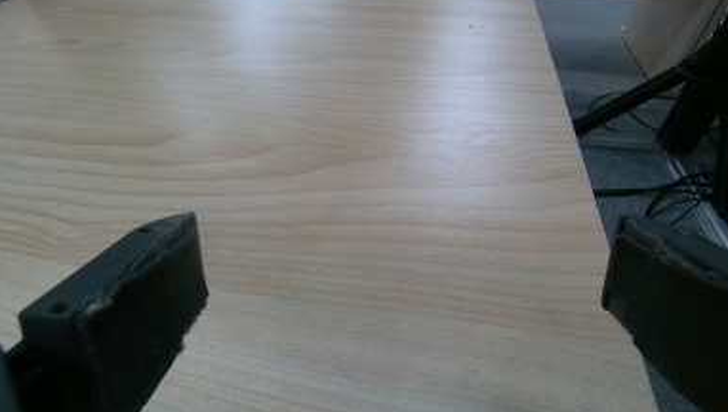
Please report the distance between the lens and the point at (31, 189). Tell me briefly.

From the viewpoint of this photo, the point at (31, 189) is 0.182 m away.

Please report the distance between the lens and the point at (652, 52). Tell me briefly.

From the viewpoint of this photo, the point at (652, 52) is 1.685 m away.

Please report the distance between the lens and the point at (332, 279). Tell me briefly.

From the viewpoint of this photo, the point at (332, 279) is 0.145 m away.

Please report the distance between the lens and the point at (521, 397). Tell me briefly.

From the viewpoint of this photo, the point at (521, 397) is 0.115 m away.

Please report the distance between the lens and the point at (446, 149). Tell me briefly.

From the viewpoint of this photo, the point at (446, 149) is 0.198 m away.

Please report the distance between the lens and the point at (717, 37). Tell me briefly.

From the viewpoint of this photo, the point at (717, 37) is 1.113 m away.

